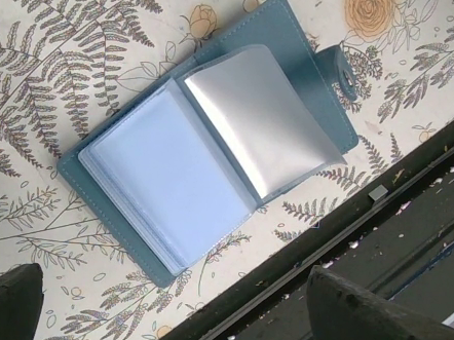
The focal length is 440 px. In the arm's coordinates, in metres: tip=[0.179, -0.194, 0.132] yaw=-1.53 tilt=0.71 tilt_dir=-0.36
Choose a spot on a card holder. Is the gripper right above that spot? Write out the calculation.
Card holder: pixel (315, 72)
Going straight down, the gripper lands at: (111, 209)
Offset right in the image ≈ 0.117 m
Offset up in the image ≈ 0.077 m
Image right, in the arm's axes = (cos(yaw), sin(yaw)) = (cos(-1.53), sin(-1.53)) = (0.041, -0.999)
Image up, in the arm's axes = (-sin(yaw), cos(yaw)) = (0.999, 0.041)
Move = offset right · image right + offset up · image up = 0.117 · (0.041, -0.999) + 0.077 · (0.999, 0.041) = (0.082, -0.114) m
Target = tip + move = (0.179, -0.194) + (0.082, -0.114) = (0.261, -0.308) m
Distance to move = √(0.082² + (-0.114)²) = 0.140 m
Lined up (within 0.02 m)? 0.140 ≥ 0.02, so no
